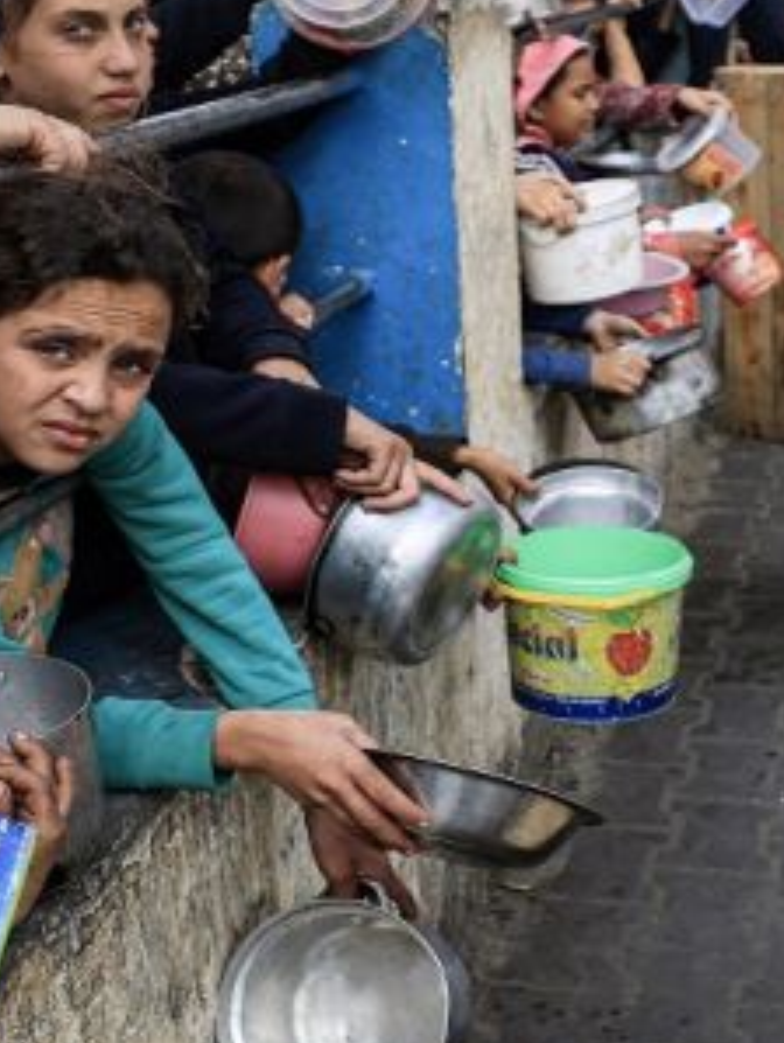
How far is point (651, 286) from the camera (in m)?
4.86
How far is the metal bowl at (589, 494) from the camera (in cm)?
442.0
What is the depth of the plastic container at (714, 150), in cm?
585.5
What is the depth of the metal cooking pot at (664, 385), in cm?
479.7
